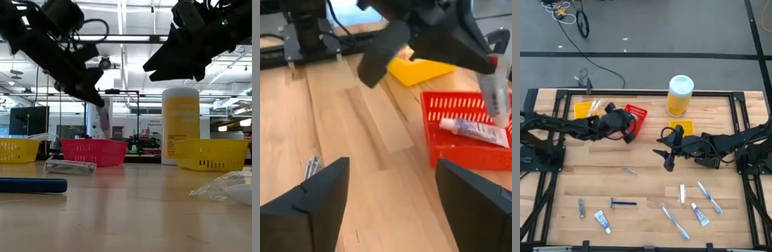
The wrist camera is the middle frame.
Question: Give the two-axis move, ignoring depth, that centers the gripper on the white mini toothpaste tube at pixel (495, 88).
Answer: That's 112 mm to the right and 11 mm up.

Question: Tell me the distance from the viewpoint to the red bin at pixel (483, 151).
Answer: Depth: 266 mm.

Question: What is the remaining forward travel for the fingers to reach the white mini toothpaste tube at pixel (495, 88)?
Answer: Around 134 mm to go.

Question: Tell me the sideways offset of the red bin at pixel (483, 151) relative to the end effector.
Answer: It comes to 116 mm to the right.

